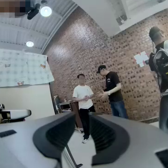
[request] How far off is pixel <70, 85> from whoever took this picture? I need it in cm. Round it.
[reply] 286 cm
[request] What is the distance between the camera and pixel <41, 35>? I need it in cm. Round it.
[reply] 342 cm
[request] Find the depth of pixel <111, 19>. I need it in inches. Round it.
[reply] 41 in
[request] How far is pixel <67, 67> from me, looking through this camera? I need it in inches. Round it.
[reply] 112 in
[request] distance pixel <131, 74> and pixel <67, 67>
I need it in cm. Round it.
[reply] 233 cm
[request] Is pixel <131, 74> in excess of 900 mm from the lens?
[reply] Yep
